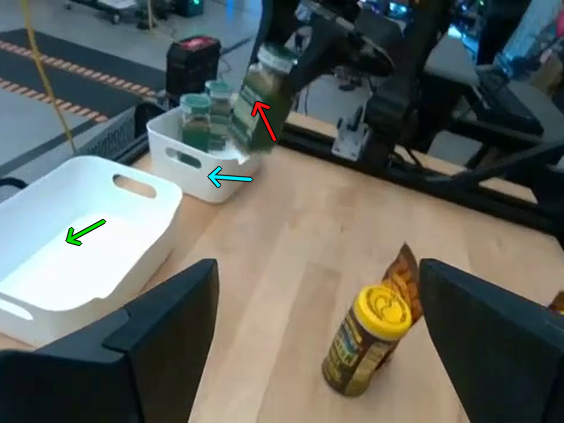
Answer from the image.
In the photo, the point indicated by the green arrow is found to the left of the gripper.
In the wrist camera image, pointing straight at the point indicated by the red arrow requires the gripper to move up.
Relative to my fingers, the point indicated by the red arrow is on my left.
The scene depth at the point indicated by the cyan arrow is 520 mm.
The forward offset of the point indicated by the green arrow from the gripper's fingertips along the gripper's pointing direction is 302 mm.
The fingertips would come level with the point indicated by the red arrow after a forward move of 280 mm.
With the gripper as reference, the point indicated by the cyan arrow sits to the left.
